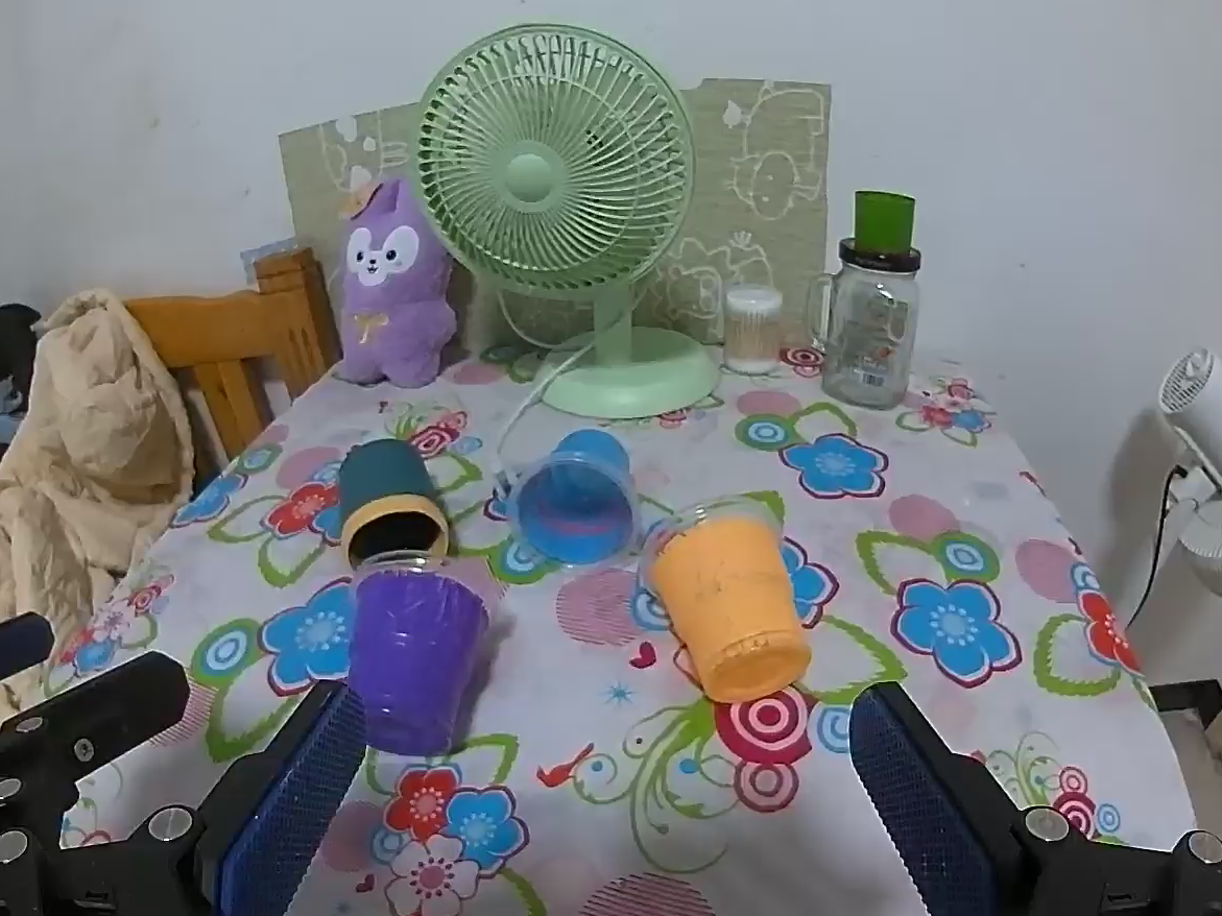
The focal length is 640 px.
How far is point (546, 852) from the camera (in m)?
0.244
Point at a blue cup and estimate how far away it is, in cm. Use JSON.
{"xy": [576, 500], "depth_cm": 40.0}
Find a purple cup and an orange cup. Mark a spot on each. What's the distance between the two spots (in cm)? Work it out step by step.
Purple cup: pixel (411, 654), depth ≈ 27.1 cm
Orange cup: pixel (733, 607), depth ≈ 28.2 cm
Offset in the image plane ≈ 14.4 cm
Depth offset = 28.2 − 27.1 = 1.1 cm
Straight-line distance = √(offset in the image plane² + depth offset²) = √(14.4² + 1.1²) = 14.4 cm
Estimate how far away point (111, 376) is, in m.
0.641
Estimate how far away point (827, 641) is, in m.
0.328
